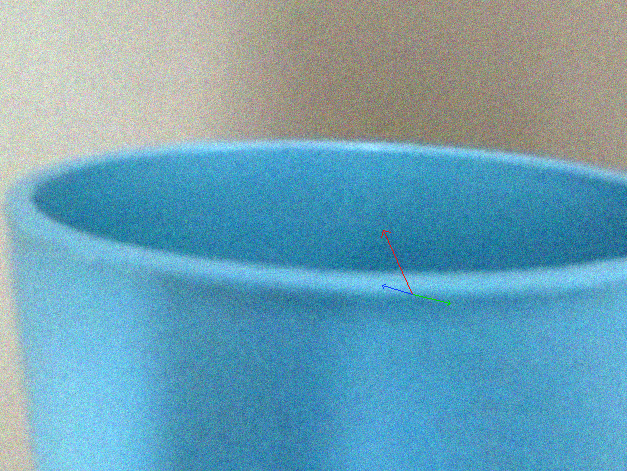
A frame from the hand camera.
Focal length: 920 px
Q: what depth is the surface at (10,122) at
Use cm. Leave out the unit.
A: 40.7
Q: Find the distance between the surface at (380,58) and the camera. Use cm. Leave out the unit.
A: 42.6
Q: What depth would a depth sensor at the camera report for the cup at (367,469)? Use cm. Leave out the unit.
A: 8.1
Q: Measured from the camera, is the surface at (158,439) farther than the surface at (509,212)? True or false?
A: False.
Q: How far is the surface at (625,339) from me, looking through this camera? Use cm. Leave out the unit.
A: 17.4
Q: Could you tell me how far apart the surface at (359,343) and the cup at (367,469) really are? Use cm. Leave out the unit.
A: 1.2
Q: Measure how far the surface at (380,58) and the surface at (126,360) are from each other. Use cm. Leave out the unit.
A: 35.8
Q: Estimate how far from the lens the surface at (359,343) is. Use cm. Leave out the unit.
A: 7.8
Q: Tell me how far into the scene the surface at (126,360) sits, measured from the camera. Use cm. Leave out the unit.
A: 8.4
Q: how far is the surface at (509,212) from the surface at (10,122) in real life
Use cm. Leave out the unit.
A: 30.9
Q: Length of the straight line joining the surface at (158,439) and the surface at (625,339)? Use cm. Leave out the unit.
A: 11.7
